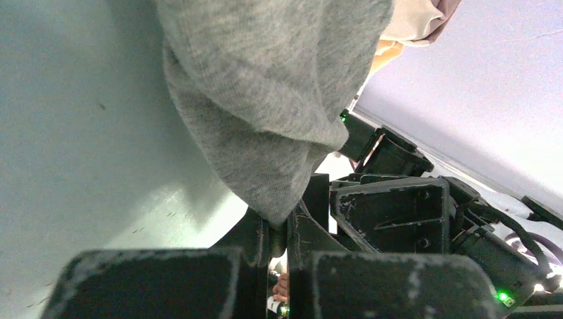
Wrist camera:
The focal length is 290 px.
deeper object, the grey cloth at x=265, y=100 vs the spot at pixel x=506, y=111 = The spot at pixel x=506, y=111.
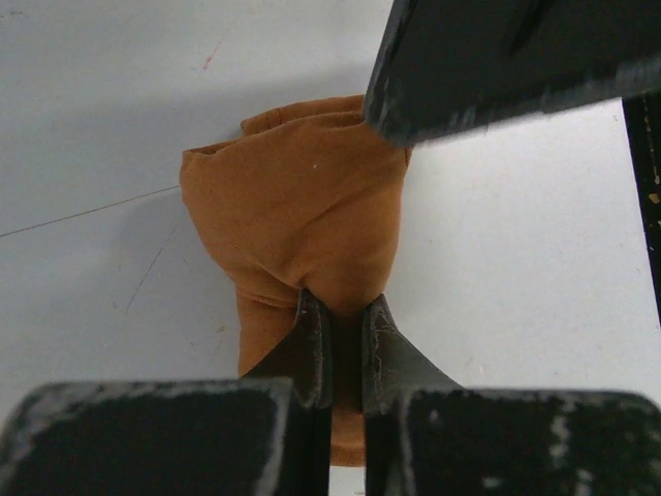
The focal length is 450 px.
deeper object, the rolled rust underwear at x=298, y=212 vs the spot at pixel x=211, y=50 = The spot at pixel x=211, y=50.
